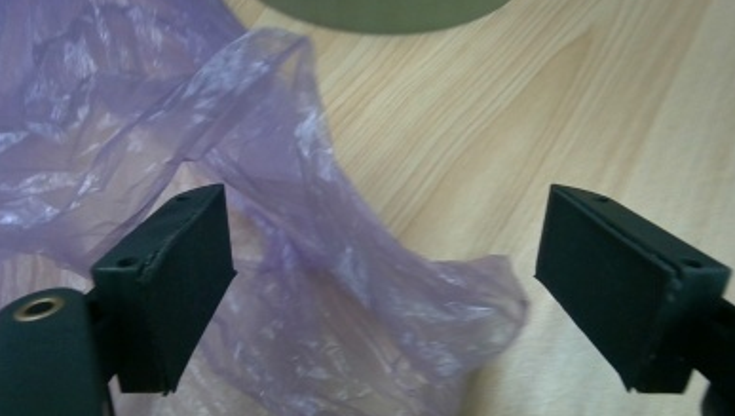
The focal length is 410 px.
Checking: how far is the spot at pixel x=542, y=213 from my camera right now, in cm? Looks like 13.8 centimetres.
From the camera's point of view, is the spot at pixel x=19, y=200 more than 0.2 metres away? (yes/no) No.
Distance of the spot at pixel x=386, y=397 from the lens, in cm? Depth: 10.9 centimetres.
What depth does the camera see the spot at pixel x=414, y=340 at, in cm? I'd say 10.0 centimetres.
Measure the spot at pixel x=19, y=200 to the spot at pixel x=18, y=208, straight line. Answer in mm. 3 millimetres
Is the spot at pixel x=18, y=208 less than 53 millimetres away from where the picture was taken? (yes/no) No.
